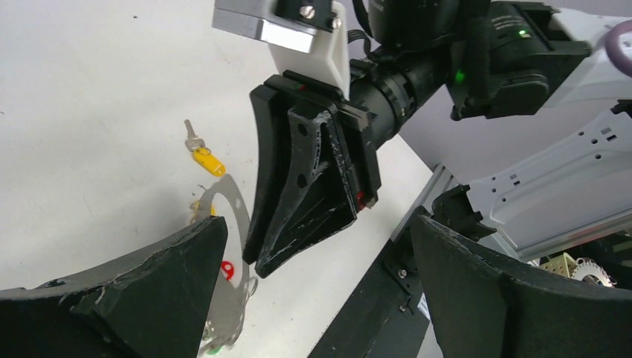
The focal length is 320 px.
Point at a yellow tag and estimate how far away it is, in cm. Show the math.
Location: (205, 158)
Edges: (196, 148), (222, 175)
Apparent size = sqrt((222 - 196)^2 + (175 - 148)^2) = 37 px
Actual size ≈ 4.9 cm
Distance = focal length * actual size / apparent size = 320 * 4.9 / 37 = 42.4 cm
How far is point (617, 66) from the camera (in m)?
0.24
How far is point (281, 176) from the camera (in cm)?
20.7
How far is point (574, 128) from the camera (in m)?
0.63
